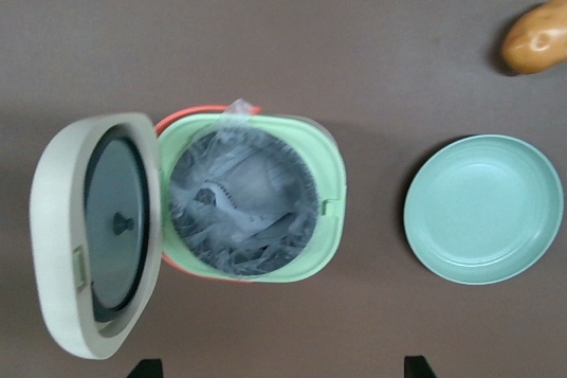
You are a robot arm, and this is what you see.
Input: how far to strafe and how far to raise or lower to aim at the cooker at (327, 180)
Answer in cm. Return JSON. Use signs: + is right and down.
Output: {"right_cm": 2.1, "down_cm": -5.4}
Input: Question for the scene: gripper goes 50 centimetres ahead in its facing direction — is the cooker at (327, 180) still beyond it? Return JSON.
Output: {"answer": false}
